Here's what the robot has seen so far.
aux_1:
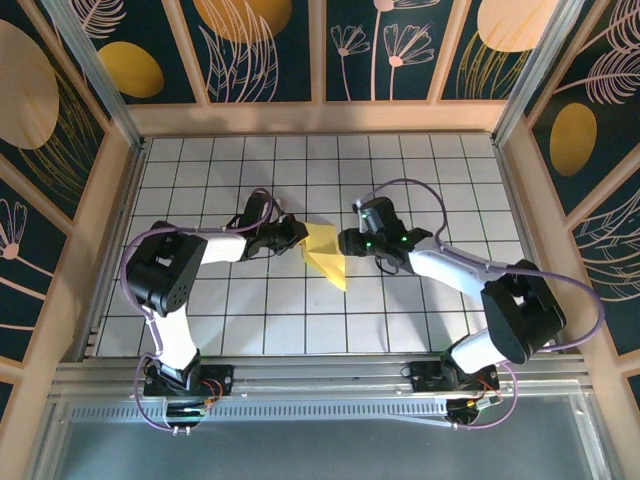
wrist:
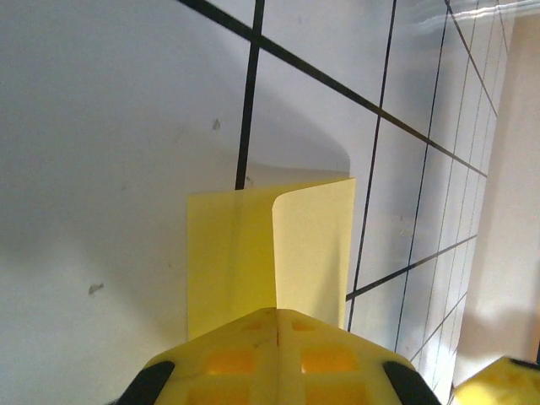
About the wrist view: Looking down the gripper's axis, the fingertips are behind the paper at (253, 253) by 0.7 inches.
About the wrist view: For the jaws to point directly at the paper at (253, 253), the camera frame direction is up.
